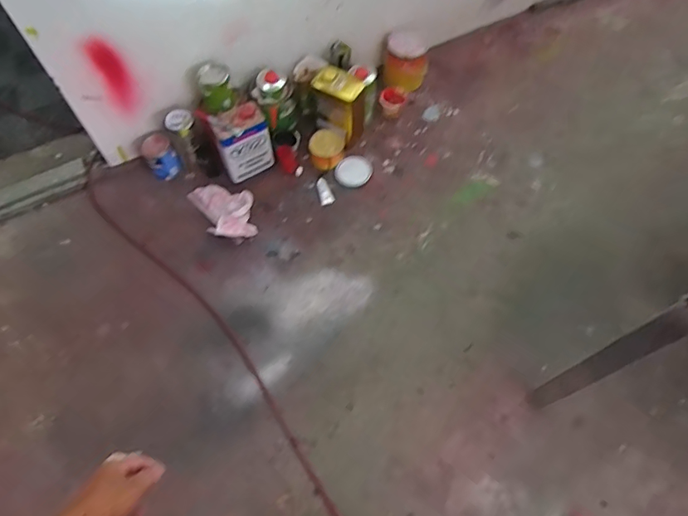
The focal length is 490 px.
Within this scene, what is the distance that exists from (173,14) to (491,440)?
1512mm

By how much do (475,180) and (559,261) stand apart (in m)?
0.393

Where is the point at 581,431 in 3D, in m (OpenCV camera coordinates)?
(0.619, 0.456, 1.362)

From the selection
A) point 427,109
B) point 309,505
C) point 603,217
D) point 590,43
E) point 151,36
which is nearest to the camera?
point 309,505

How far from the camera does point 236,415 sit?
4.476 ft

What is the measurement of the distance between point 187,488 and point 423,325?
81.2cm

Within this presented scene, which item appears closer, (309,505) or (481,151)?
(309,505)

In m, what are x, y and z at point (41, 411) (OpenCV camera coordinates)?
(-0.898, 0.454, 1.398)

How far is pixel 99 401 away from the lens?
1389 mm

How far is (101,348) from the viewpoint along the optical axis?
147.2 centimetres

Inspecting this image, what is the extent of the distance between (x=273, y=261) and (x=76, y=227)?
2.479 feet

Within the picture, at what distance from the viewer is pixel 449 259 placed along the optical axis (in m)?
1.687

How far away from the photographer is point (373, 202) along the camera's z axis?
1.708 metres

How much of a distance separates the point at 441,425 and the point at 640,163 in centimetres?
114.3

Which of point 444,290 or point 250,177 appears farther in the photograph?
point 250,177

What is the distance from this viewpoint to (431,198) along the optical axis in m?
1.717

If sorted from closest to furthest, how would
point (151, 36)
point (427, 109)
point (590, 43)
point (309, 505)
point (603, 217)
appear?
point (309, 505) < point (151, 36) < point (603, 217) < point (427, 109) < point (590, 43)

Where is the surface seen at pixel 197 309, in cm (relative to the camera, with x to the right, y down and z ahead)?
(-45.1, 16.0, 148.2)

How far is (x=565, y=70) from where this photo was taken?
6.650 feet

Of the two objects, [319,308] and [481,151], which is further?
[481,151]

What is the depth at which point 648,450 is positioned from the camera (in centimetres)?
136.1

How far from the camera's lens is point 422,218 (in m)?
1.687

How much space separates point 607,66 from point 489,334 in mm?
1306
